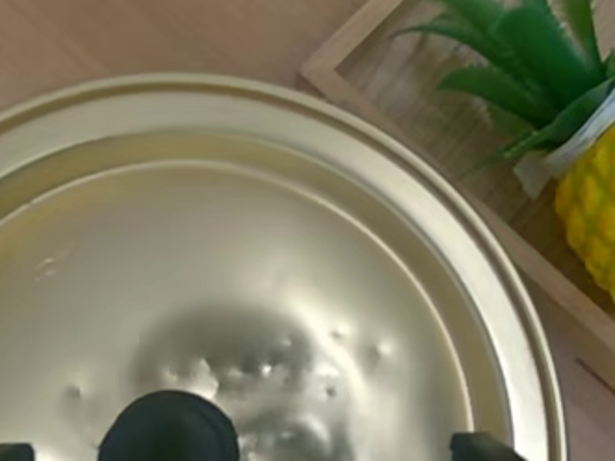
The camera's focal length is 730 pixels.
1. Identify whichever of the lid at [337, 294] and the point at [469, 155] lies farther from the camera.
the point at [469, 155]
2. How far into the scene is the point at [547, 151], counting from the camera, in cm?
22.0 cm
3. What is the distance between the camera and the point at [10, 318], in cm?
15.8 cm
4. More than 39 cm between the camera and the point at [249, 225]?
no
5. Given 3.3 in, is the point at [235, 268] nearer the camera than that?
no
